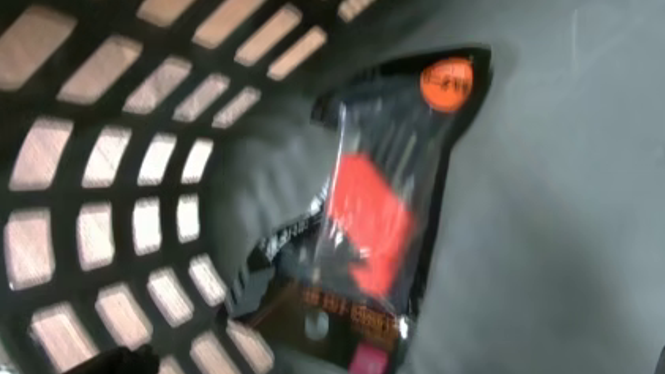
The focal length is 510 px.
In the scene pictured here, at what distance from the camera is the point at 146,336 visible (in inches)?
7.28

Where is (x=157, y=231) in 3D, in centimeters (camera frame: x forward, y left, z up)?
(21.1, 6.8, -1.7)

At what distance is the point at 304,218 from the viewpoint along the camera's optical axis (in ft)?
0.72

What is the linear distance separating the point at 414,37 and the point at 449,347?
0.13 metres

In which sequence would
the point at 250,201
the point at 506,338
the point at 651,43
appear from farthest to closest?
the point at 250,201 → the point at 506,338 → the point at 651,43

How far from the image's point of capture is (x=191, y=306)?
0.687ft

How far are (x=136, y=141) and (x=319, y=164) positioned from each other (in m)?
0.08

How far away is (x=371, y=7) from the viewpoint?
0.21m

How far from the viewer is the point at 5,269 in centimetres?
15.7

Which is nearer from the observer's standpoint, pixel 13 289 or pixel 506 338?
pixel 13 289

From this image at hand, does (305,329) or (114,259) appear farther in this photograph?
(305,329)

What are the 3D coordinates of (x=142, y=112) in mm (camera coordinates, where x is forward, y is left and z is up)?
(181, 62, 25)

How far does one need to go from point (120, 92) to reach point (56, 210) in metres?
0.04

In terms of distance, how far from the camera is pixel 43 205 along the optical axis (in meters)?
0.17

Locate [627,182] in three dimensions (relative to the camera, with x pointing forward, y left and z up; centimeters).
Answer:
(18.8, -11.6, 0.2)

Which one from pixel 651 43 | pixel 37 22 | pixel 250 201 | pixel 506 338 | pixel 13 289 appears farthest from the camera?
pixel 250 201

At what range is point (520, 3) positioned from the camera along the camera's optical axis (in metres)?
0.20

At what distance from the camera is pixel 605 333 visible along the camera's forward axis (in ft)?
0.63

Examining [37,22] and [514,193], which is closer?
[37,22]

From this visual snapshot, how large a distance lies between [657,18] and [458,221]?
0.11 m

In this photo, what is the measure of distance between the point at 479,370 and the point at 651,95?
132 millimetres

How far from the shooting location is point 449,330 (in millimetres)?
215
